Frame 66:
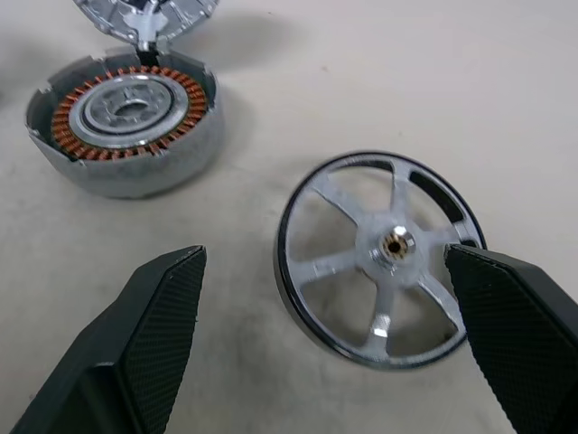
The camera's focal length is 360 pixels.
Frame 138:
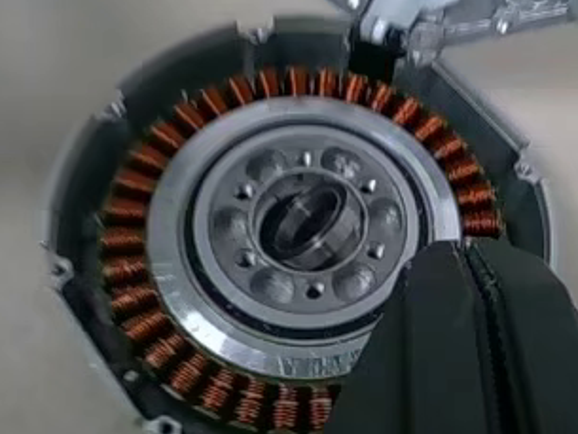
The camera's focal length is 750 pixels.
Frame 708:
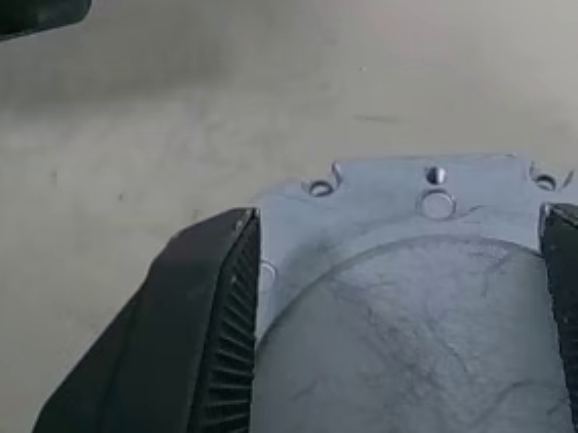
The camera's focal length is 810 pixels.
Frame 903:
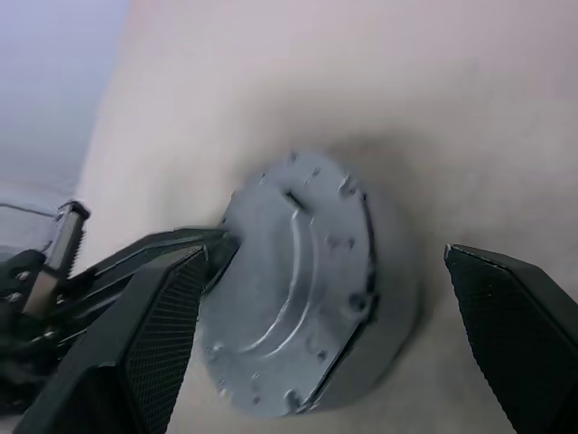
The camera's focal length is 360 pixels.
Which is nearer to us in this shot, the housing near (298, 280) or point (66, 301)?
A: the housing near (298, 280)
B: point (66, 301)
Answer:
A
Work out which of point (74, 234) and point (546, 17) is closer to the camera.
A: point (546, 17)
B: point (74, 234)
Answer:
A
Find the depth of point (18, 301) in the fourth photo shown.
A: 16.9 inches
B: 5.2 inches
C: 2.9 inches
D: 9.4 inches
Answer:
B
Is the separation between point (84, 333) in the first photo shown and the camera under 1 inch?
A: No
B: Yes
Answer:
A
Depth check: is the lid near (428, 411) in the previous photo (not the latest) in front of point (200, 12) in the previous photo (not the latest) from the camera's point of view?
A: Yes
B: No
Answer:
A
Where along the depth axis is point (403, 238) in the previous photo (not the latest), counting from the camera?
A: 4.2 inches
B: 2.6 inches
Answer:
A
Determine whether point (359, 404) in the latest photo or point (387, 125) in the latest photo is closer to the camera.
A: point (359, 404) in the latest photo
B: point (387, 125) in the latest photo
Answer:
A
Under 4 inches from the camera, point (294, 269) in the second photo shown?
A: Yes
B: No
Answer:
B
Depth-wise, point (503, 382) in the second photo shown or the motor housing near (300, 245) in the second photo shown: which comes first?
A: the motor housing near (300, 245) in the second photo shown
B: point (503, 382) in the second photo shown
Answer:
B
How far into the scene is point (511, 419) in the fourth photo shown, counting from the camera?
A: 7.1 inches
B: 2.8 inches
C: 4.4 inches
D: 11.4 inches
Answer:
B
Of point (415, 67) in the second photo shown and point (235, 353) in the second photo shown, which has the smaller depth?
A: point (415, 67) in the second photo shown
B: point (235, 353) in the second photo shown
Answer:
B
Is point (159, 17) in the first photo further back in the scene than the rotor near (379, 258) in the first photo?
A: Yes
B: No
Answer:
A
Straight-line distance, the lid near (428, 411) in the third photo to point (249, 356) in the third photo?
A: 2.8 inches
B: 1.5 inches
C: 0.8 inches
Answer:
C
